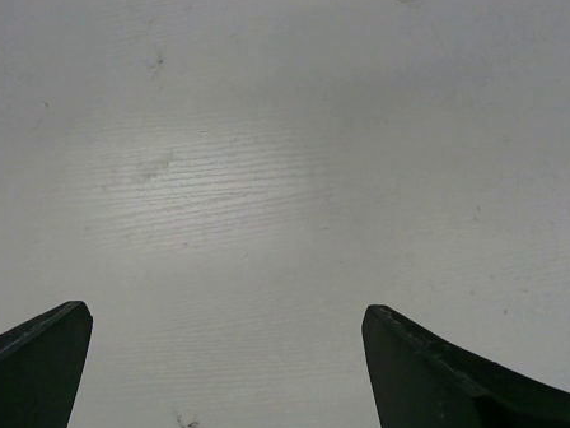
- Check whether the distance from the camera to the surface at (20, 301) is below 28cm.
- No
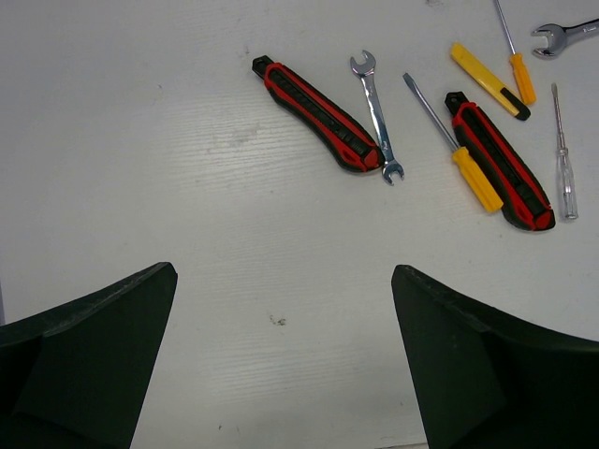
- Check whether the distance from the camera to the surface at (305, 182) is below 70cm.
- Yes
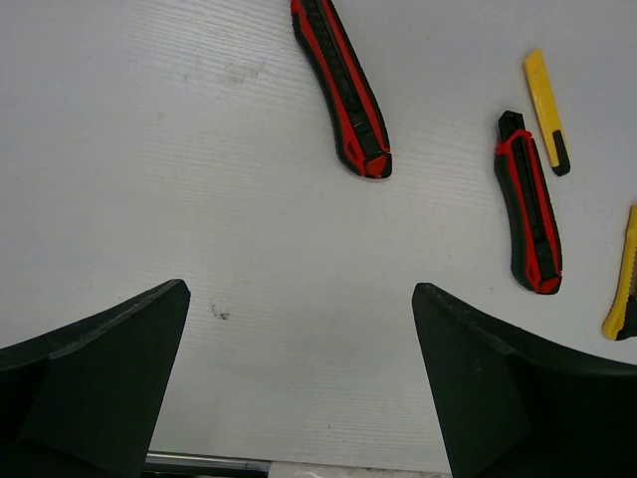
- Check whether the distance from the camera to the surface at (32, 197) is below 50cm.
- Yes
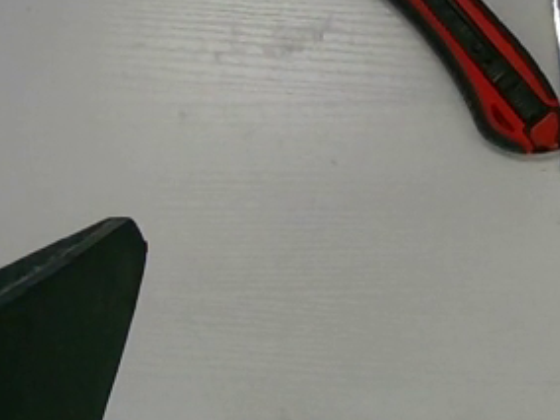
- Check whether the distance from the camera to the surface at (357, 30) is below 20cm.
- No
